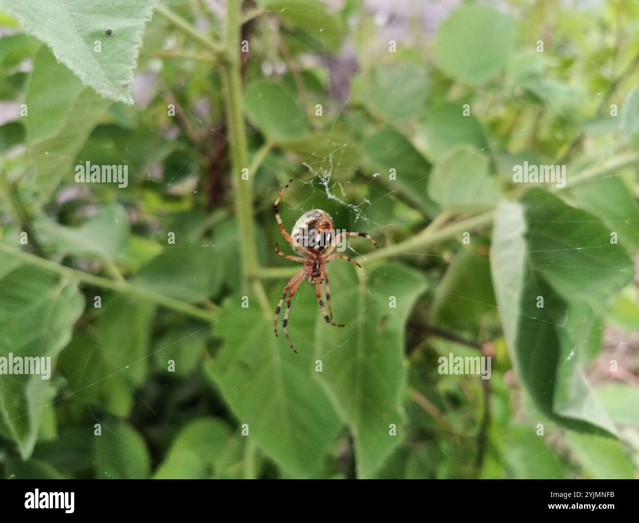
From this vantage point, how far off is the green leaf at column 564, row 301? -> The green leaf at column 564, row 301 appears at a camera distance of 13.9 cm.
